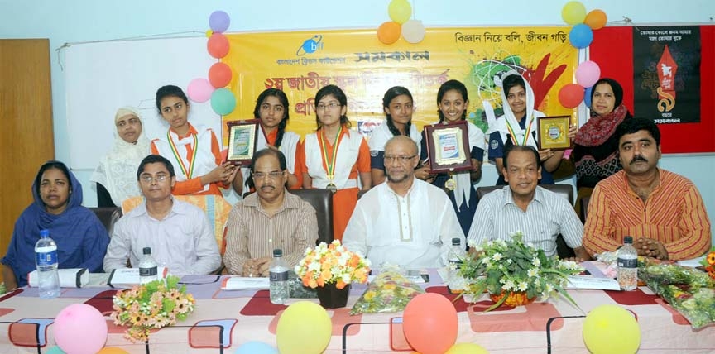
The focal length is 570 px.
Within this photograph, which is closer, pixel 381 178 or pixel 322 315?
pixel 322 315

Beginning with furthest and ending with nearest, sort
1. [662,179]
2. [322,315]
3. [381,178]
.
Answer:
[381,178]
[662,179]
[322,315]

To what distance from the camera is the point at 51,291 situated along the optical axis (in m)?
2.60

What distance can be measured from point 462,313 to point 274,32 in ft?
12.4

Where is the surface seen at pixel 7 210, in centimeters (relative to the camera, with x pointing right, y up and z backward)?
(-330, -32, -541)

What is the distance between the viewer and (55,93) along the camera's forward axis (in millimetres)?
5559

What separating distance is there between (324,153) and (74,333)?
2707mm

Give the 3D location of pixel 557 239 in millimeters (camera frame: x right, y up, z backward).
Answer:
(1237, -387, -3551)

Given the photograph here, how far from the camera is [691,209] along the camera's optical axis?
3053mm

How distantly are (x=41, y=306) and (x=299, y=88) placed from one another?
3333 millimetres

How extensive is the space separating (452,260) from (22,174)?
15.2ft

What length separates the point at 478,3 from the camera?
5.31m

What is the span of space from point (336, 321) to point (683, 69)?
4.66 metres

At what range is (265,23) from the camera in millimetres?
5363

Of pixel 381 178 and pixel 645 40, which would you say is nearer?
pixel 381 178

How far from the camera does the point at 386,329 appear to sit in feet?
6.89

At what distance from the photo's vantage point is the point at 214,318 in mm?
2230

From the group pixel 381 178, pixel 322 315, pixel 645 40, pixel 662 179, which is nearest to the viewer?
pixel 322 315

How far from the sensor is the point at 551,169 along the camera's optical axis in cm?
465

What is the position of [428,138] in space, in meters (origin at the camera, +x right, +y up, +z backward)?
(0.51, 0.28, -4.16)

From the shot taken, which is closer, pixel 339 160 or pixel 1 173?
pixel 339 160

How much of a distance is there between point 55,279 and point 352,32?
3474mm

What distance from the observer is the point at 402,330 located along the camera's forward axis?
2.10 metres
